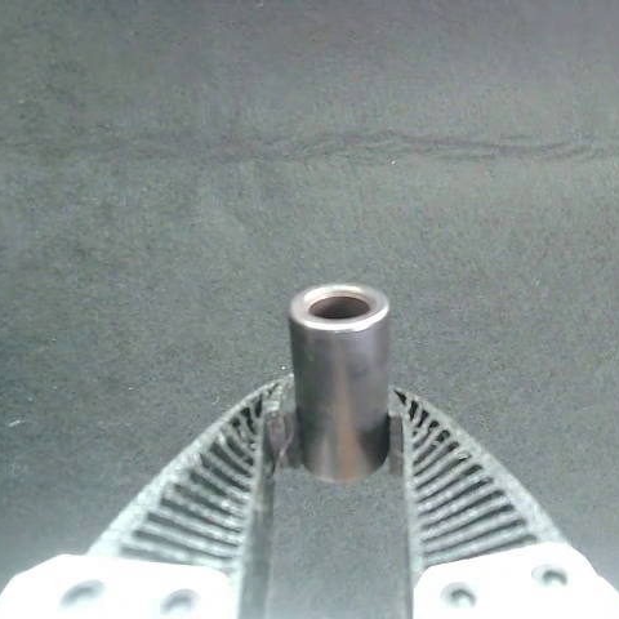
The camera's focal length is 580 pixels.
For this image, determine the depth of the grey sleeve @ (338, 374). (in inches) Around 4.4 inches.
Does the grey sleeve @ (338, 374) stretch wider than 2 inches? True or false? False.
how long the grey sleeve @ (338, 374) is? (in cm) It comes to about 4.2 centimetres.
